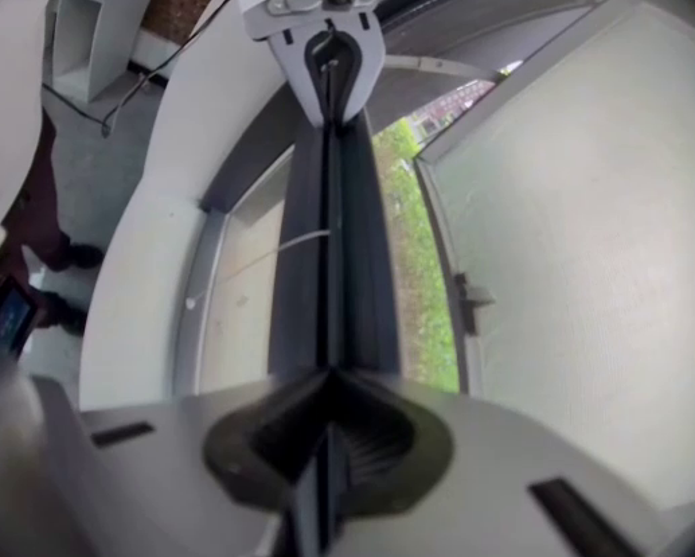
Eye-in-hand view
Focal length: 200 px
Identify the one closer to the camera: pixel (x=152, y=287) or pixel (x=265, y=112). Pixel (x=265, y=112).
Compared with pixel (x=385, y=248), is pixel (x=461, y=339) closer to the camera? No.
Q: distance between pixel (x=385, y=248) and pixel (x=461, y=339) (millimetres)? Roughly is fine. 294 millimetres.
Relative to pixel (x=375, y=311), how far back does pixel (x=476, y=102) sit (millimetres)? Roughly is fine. 196 millimetres.
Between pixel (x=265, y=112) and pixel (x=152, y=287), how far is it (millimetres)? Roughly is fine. 647 millimetres.
